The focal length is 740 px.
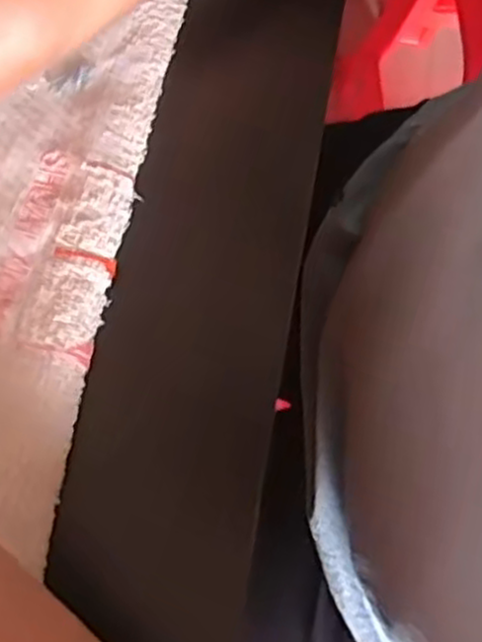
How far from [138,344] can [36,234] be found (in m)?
0.11

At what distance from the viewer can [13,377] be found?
0.28m

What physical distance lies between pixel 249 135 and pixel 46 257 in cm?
14.9

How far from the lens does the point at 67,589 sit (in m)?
0.31

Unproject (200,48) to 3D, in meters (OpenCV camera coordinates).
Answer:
(-0.021, -0.140, 0.362)

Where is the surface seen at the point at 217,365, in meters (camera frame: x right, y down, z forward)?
(-0.013, 0.020, 0.395)

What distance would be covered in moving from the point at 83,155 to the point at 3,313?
0.07 m

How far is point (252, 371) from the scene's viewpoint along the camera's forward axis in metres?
0.40

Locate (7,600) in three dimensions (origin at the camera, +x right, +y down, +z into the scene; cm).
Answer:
(-6.3, 7.2, 21.4)

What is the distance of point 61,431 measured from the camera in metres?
0.27

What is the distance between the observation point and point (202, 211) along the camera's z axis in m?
0.39

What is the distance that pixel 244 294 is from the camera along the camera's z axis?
1.314 ft

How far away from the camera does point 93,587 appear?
12.34 inches

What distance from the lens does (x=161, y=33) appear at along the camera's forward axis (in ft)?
1.00

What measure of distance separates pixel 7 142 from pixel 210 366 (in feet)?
0.52

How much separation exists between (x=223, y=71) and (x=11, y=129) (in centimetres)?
12.4

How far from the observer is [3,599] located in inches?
8.35
